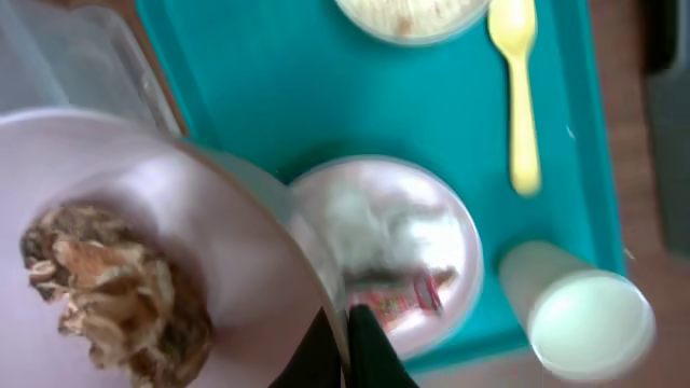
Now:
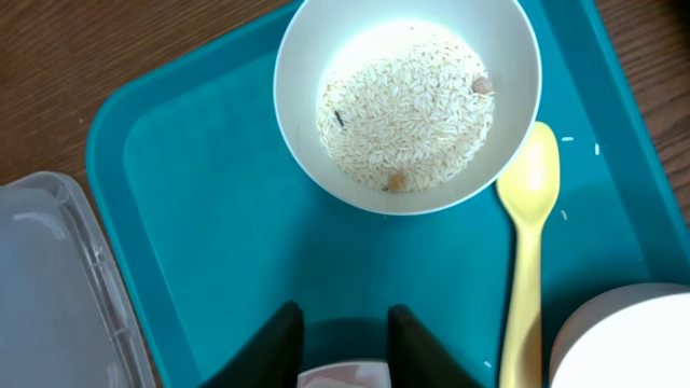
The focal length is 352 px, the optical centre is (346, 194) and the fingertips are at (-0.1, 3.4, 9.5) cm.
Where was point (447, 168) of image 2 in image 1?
[443, 18]
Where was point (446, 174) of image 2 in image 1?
[443, 21]
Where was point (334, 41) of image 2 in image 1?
out of view
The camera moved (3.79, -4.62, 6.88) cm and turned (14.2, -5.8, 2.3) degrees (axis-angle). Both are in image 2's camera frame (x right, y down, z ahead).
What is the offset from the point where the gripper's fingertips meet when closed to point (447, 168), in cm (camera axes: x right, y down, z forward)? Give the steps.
In image 1: (443, 18)
Lens distortion: small
Without the rotation = (443, 18) rotated by (-14.2, 5.8, -2.3) degrees = (467, 109)
Parallax in y = 109 - 168 = -59 px
Pixels from centre = 109 - 194 = -85 px
Depth = (focal length × move down - pixels from centre × move ahead) / parallax = (352 × (-4.62) - (-85) × 6.88) / (-59) = (-1626.24 - (-584.8)) / (-59) = -1041.44 / (-59) = 17.7 cm
Right of the camera = (x - centre x) × depth / focal length = (447 - 346) × 17.7 / 352 = 5.1 cm
Down from the camera = (y - centre y) × depth / focal length = (168 - 194) × 17.7 / 352 = -1.3 cm
Offset = (right, down, depth) - fingertips = (5.1, -1.3, 17.7) - (-0.1, 3.4, 9.5) = (5.2, -4.7, 8.2) cm
Is that point where the fingertips would close? no
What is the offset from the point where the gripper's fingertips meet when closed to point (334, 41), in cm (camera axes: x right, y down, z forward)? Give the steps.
In image 1: out of view, so can't triangulate
Estimated depth ≈ 18.6 cm
Right of the camera = (x - centre x) × depth / focal length = (334 - 346) × 18.6 / 352 = -0.6 cm
Down from the camera = (y - centre y) × depth / focal length = (41 - 194) × 18.6 / 352 = -8.1 cm
Offset = (right, down, depth) - fingertips = (-0.6, -8.1, 18.6) - (-0.1, 3.4, 9.5) = (-0.5, -11.5, 9.1) cm
Is that point where the fingertips would close? no
